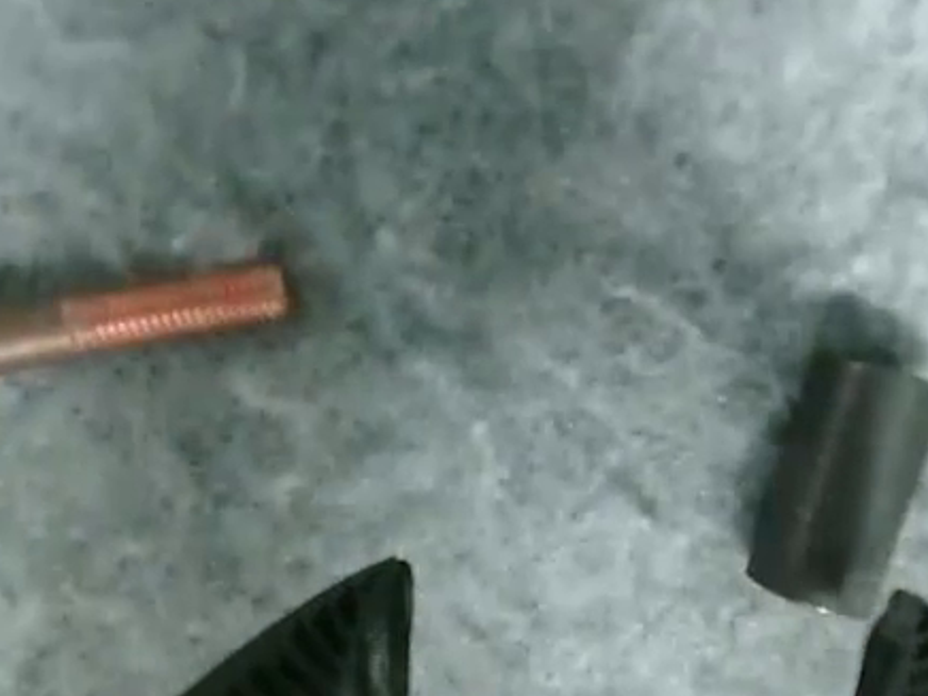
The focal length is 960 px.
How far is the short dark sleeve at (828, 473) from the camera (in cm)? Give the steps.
Real size ≈ 1.9 cm
Opposite edges: (775, 455), (910, 502)
Size in the image = √((910 − 775)² + (502 − 455)²) = 143 px
Distance = focal length × real size ÷ size in the image = 960 × 1.9 ÷ 143 = 12.8 cm
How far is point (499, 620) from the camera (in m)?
0.146
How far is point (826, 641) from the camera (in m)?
0.145
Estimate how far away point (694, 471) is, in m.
0.142
